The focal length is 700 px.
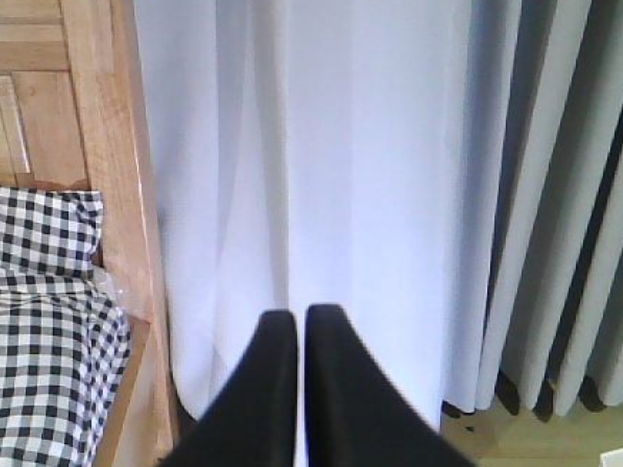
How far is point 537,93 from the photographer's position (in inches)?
38.65

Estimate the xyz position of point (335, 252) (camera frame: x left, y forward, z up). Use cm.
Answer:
(-3.2, 97.0, -2.5)

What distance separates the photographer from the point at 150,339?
36.78 inches

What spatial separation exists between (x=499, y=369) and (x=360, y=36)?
781mm

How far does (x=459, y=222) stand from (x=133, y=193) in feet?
1.445

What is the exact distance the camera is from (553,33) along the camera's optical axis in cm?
93.6

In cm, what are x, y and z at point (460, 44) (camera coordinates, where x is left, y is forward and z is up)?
(-18.2, 85.7, 23.0)

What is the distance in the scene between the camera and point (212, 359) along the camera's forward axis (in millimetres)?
1023

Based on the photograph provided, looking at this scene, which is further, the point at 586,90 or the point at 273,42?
the point at 586,90

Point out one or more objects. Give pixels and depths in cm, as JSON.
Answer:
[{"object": "white curtain", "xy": [313, 82], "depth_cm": 85.0}]

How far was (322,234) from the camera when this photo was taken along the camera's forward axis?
948 millimetres

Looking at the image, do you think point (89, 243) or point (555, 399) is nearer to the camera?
point (89, 243)

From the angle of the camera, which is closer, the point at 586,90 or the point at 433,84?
the point at 433,84

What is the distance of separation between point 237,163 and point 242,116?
6.6 centimetres

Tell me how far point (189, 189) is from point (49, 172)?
0.187 metres

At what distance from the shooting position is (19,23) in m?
0.732

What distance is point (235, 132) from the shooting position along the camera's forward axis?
926mm

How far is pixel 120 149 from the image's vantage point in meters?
0.806
